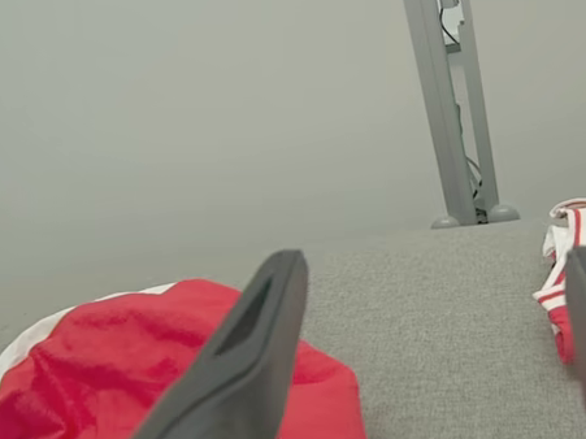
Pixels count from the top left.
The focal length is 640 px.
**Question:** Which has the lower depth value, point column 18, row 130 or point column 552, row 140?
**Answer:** point column 552, row 140

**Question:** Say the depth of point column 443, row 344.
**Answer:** 320 mm

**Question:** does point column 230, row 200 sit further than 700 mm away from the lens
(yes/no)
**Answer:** yes

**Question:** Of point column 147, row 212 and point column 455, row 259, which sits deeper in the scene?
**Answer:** point column 147, row 212

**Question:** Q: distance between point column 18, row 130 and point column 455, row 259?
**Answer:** 664 mm

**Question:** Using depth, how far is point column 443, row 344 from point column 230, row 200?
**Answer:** 553 mm

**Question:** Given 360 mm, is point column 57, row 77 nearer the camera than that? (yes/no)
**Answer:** no

